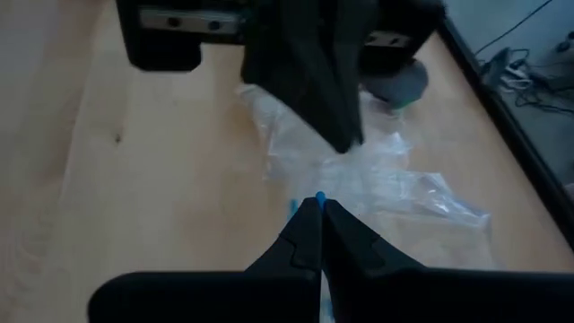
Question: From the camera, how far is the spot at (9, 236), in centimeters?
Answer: It's roughly 21.6 centimeters from the lens.

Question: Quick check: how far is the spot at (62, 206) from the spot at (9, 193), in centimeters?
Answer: Roughly 4.1 centimeters.

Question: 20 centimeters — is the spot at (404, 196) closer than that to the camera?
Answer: No

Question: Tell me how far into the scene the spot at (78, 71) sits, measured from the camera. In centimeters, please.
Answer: I'd say 30.2 centimeters.

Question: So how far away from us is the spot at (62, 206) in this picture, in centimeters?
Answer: Around 23.4 centimeters.

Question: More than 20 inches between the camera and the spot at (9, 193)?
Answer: No

